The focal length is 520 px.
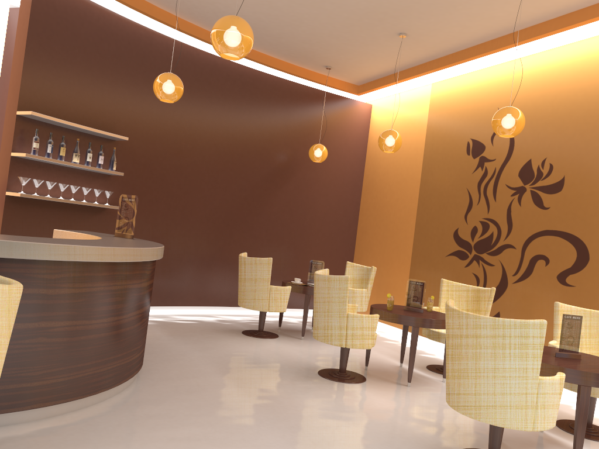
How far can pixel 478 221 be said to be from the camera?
6.79m

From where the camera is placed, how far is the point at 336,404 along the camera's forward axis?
4.21 m

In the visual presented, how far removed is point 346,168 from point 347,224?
0.98 metres

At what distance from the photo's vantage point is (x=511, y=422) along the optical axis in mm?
3046

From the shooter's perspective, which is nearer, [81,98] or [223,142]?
[81,98]

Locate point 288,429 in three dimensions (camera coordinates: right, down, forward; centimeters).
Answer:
(-8, 140, 355)

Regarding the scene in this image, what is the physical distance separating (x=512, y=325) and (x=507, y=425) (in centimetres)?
59

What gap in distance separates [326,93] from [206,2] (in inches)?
117

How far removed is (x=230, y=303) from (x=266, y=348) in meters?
2.19

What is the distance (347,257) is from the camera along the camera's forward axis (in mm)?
9130

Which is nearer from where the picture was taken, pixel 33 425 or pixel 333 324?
pixel 33 425

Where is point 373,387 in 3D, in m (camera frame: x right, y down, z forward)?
(0.69, 1.52, 4.84)

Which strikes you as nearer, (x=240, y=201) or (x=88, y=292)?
(x=88, y=292)

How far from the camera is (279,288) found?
20.9ft

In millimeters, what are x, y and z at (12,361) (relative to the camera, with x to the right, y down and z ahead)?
(-1677, 802, 3032)

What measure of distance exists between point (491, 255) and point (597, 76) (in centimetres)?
234

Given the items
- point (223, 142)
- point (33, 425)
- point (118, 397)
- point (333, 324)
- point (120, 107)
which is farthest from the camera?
point (223, 142)

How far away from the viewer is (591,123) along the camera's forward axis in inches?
220

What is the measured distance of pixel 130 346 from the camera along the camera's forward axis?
153 inches

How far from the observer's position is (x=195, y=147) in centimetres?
748

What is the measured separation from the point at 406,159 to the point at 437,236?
1477 mm

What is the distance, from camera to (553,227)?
19.1ft

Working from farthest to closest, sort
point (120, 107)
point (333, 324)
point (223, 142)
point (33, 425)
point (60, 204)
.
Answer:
point (223, 142)
point (120, 107)
point (60, 204)
point (333, 324)
point (33, 425)
